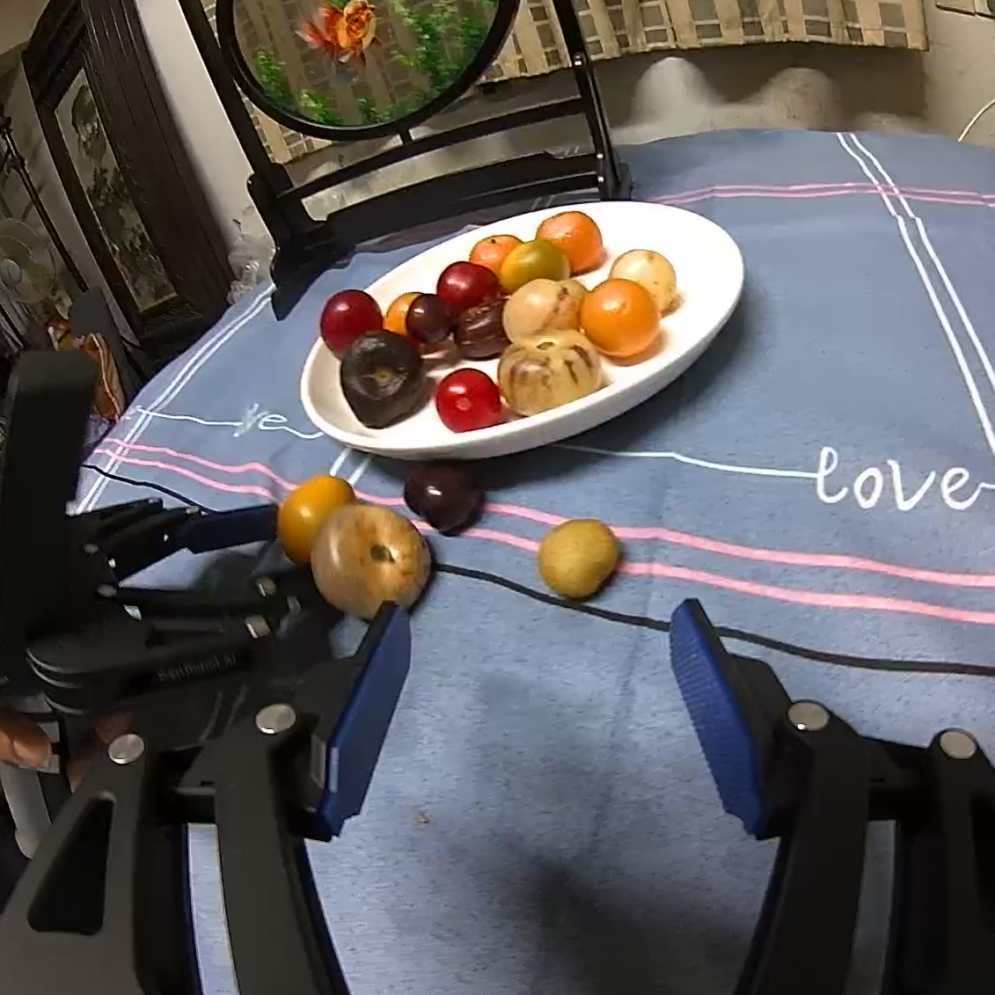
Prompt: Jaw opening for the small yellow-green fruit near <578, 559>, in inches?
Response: About 1.1 inches.

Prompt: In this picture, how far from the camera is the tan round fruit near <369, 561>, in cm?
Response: Depth: 19.2 centimetres.

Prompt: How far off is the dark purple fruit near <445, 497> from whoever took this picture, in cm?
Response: 21.3 centimetres.

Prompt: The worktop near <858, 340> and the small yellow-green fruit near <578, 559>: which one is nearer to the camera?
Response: The small yellow-green fruit is in front.

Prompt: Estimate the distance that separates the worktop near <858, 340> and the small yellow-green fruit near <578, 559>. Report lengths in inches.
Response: Around 6.9 inches.

